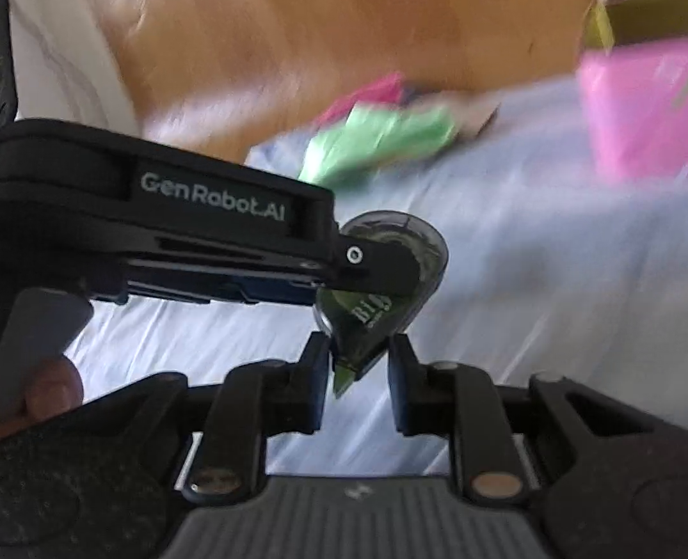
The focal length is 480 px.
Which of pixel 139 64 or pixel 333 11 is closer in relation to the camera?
pixel 333 11

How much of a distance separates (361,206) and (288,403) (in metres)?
0.255

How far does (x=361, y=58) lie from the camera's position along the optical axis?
570 millimetres

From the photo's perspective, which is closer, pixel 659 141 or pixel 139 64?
pixel 659 141

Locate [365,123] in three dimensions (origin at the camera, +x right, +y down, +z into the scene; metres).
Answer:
(0.016, -0.123, 0.362)

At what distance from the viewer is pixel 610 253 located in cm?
18.7

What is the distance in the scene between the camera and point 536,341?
6.70 inches

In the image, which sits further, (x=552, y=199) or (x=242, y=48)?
(x=242, y=48)

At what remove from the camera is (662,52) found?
0.560ft

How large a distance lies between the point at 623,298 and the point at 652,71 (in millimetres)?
116

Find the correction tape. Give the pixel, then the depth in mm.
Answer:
[376, 319], 146 mm

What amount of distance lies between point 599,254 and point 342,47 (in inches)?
19.43

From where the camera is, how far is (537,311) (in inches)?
7.15

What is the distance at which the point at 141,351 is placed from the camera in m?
0.291

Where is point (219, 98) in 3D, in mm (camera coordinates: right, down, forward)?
(-194, -276, 680)

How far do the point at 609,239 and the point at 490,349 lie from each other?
0.265 ft

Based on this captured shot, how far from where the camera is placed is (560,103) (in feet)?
1.194

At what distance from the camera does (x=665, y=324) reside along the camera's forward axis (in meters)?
0.145
